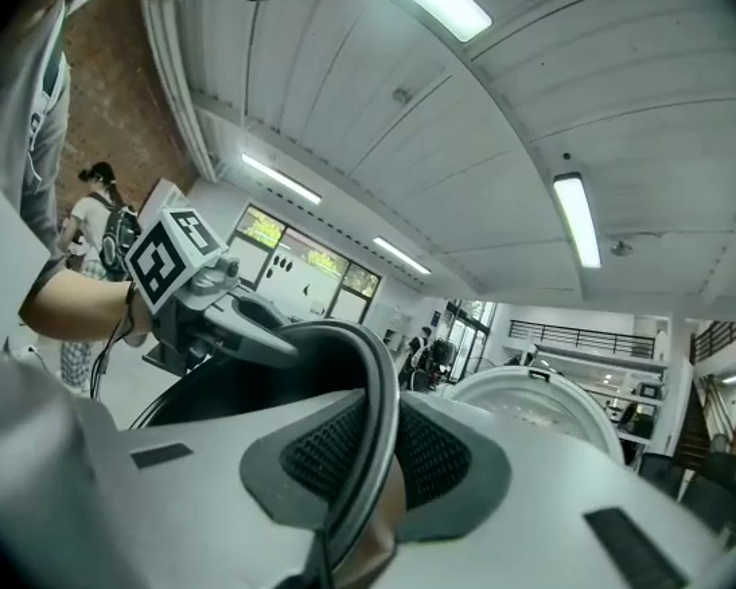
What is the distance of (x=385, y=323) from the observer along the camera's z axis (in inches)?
182.15

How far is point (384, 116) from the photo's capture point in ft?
4.60

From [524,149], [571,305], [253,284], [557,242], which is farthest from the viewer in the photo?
[253,284]

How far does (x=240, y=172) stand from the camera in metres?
3.27

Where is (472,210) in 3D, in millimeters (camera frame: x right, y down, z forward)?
(1197, -969, 2047)

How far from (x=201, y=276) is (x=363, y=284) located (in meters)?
4.90

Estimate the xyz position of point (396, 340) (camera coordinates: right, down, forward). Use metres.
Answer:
(0.658, 1.098, 4.677)

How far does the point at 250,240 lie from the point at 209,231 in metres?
4.42

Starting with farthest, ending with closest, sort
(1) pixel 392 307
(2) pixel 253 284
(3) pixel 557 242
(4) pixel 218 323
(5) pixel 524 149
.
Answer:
(1) pixel 392 307 > (2) pixel 253 284 > (3) pixel 557 242 > (5) pixel 524 149 > (4) pixel 218 323

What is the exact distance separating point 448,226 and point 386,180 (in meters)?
1.05

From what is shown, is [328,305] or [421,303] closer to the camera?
[328,305]

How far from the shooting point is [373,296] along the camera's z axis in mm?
5175

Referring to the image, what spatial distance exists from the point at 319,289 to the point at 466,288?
324.8 cm

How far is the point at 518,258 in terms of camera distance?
95.11 inches

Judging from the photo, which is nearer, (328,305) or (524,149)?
(524,149)

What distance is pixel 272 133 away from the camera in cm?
197.4

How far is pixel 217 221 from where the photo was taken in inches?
134.76

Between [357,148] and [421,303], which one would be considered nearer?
[357,148]

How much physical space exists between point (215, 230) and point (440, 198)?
4082 mm

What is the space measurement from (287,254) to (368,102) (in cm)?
347.6

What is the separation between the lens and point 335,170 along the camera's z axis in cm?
238.3

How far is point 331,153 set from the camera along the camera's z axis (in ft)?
6.94

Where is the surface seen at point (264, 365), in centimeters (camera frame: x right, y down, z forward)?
(-10.3, 6.9, 18.5)
